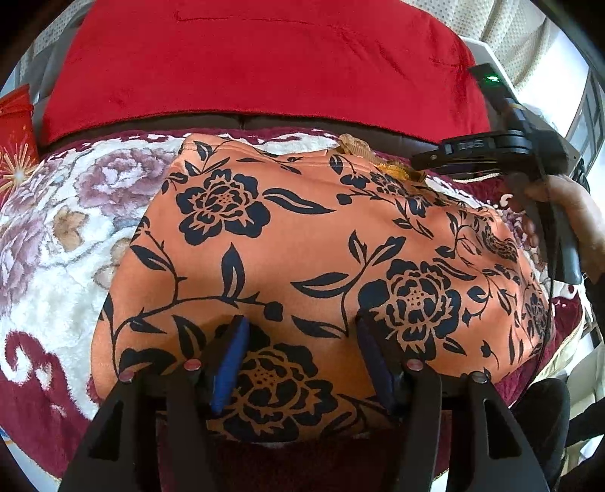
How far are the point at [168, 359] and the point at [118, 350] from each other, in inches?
Approximately 1.2 in.

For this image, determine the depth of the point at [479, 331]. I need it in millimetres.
The depth is 121 mm.

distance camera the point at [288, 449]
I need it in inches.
It's about 3.2 in away.

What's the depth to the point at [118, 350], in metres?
I'd say 0.083 m.

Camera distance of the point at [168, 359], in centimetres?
About 9.0 cm.

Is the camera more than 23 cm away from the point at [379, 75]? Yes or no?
Yes

